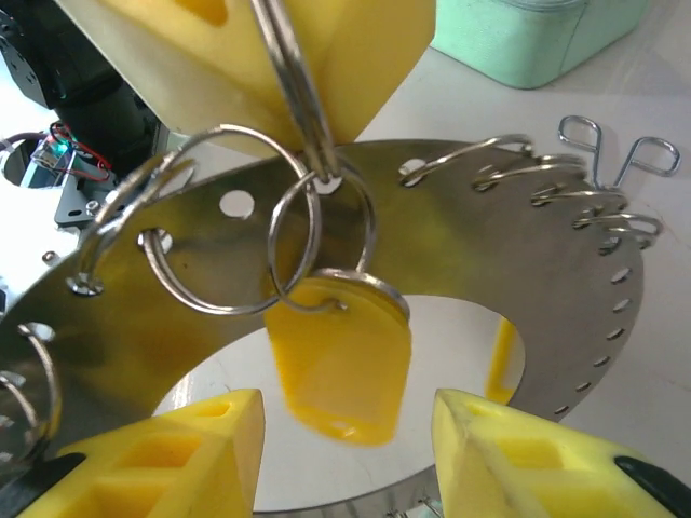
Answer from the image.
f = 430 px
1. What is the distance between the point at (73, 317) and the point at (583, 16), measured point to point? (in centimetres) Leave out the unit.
49.1
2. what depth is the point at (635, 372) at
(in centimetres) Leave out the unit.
26.7
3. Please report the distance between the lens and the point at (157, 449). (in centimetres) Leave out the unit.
7.2
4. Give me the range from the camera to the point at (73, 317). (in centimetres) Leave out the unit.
7.0
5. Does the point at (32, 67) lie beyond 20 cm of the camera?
yes
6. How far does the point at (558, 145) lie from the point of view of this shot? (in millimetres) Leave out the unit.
393
